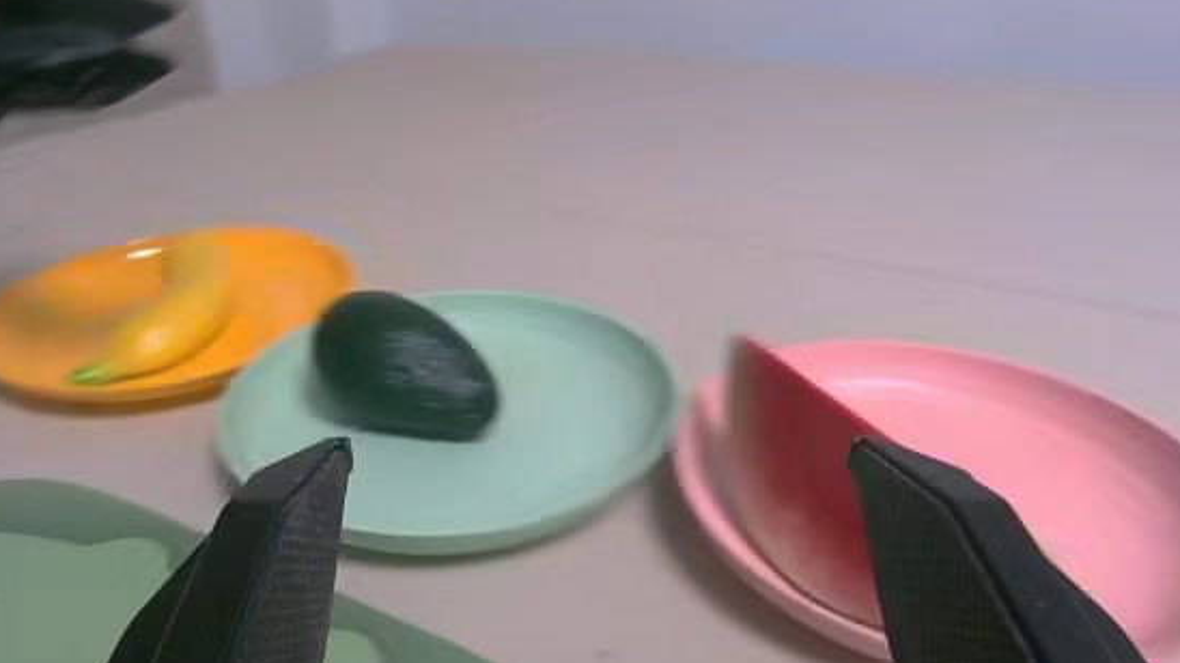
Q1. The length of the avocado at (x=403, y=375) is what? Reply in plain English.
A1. About 0.082 m.

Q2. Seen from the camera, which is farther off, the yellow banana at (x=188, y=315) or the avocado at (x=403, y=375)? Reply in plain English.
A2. The yellow banana, I'd say.

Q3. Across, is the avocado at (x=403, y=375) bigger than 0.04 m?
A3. yes

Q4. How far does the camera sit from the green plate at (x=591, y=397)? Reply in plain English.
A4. That's 0.375 m.

